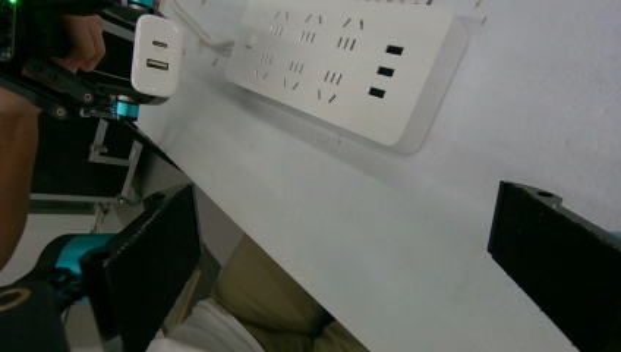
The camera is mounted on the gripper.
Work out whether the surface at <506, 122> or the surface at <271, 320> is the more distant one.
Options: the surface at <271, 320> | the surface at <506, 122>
the surface at <271, 320>

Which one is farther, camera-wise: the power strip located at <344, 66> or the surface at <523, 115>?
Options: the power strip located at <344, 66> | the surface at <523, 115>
the power strip located at <344, 66>

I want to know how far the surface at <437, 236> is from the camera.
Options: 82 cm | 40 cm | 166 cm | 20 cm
20 cm

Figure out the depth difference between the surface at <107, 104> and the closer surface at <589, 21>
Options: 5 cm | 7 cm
7 cm

